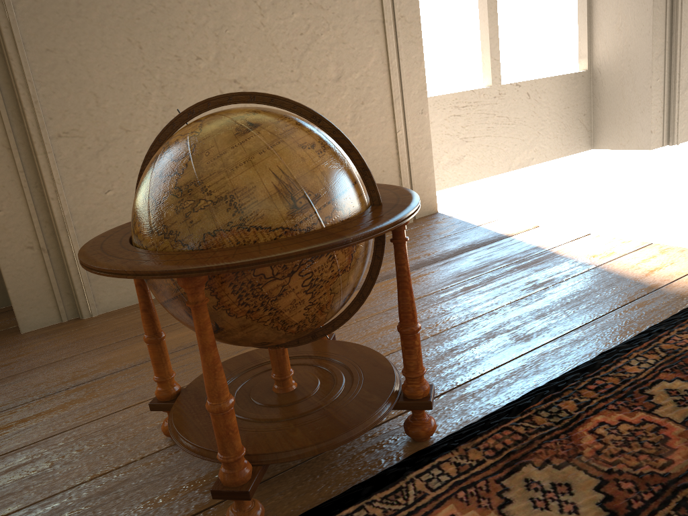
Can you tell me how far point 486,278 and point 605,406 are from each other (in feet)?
5.90

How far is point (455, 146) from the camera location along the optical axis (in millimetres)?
7460

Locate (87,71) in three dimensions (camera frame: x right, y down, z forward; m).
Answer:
(-1.81, -1.40, 4.21)

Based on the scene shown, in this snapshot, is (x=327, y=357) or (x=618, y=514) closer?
(x=618, y=514)

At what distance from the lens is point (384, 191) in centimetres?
241

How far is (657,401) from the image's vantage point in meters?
2.42

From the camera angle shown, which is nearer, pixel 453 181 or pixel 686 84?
pixel 453 181

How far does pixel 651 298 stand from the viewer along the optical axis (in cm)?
346

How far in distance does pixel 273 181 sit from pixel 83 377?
7.34 feet

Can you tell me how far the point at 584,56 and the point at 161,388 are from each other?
811 cm

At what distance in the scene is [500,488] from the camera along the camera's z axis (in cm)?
206

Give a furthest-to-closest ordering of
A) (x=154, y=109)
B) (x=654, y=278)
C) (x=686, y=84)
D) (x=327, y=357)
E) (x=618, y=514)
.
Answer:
(x=686, y=84), (x=154, y=109), (x=654, y=278), (x=327, y=357), (x=618, y=514)

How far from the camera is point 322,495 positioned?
2.18 m

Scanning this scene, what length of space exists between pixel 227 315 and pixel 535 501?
1.19 meters

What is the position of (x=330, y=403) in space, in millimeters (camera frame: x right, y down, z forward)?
(-54, 527, 2351)

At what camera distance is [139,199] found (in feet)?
6.72

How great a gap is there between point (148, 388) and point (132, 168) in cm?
197

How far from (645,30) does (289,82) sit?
17.7ft

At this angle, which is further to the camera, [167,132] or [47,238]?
[47,238]

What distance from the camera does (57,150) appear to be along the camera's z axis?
4202 mm

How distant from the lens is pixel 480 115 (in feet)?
24.9

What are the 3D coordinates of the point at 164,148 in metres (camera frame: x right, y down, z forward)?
(-0.62, -0.42, 2.06)

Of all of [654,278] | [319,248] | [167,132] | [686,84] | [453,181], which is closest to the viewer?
[319,248]
